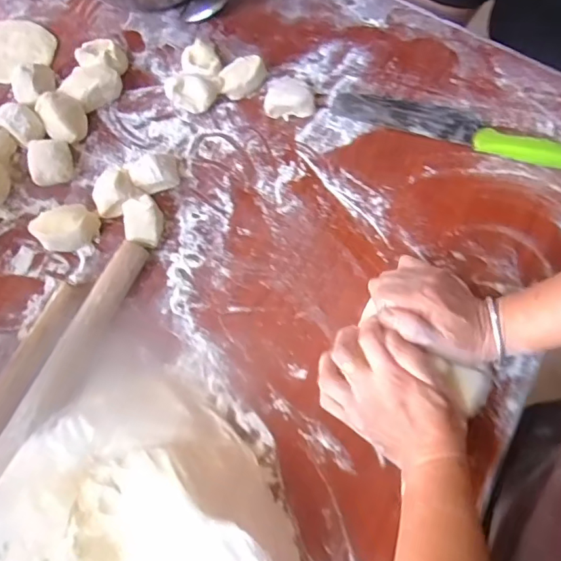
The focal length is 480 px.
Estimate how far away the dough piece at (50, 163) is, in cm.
48.1
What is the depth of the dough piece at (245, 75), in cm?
52.5
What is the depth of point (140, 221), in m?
0.445
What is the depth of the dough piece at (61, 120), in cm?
49.9
